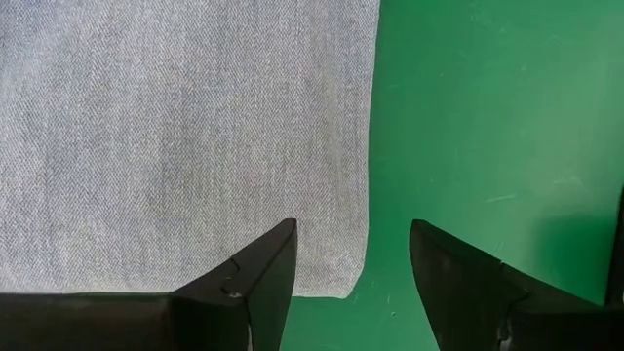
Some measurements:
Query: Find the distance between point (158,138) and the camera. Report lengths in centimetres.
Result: 13.8 centimetres
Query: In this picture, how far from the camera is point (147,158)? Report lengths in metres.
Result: 0.137 metres
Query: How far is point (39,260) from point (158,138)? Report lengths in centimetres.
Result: 7.1 centimetres
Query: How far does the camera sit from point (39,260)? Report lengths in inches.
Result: 5.2 inches
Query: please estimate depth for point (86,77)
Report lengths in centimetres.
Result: 13.4 centimetres
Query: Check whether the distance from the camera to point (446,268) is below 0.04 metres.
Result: no
